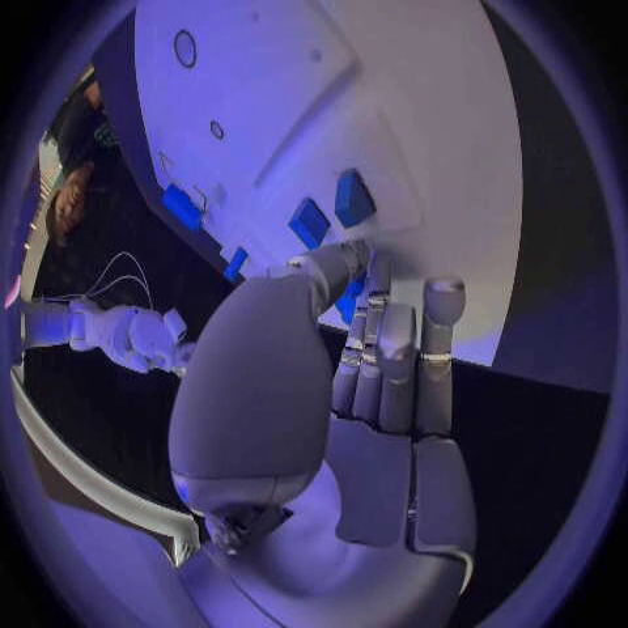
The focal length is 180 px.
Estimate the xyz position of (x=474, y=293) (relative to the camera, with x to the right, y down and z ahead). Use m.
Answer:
(0.107, -0.011, 0.092)

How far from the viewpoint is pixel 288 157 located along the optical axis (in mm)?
86

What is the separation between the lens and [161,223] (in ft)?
1.627

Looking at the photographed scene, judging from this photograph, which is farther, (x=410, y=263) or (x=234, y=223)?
(x=234, y=223)

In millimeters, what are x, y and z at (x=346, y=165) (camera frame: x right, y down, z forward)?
(14, -56, 73)

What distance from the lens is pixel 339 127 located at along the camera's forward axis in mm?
61

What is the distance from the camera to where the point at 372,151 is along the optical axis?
0.203 ft

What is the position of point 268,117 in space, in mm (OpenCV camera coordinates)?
(-23, -78, 66)

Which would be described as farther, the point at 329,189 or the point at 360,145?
the point at 329,189

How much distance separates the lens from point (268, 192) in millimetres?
120

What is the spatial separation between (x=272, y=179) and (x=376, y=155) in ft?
0.239

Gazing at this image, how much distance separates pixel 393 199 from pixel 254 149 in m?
0.083

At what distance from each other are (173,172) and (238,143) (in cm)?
12.0

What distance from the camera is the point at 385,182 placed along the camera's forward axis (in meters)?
0.070

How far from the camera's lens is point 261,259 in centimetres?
22.7

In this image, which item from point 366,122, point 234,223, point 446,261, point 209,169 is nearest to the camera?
point 366,122

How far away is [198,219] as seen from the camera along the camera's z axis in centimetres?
19.8

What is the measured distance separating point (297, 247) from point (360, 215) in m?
0.096

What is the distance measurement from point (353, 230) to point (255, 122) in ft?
0.249

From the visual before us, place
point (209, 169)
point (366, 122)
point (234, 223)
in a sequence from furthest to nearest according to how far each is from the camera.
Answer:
point (234, 223)
point (209, 169)
point (366, 122)

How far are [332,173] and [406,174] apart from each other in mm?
36

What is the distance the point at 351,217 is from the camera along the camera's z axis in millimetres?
75

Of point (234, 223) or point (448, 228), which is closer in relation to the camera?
point (448, 228)
